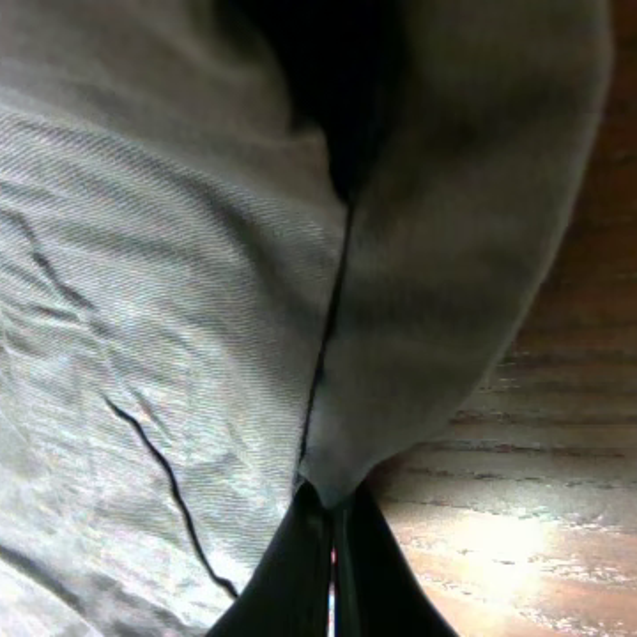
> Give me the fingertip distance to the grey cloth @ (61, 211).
65 mm
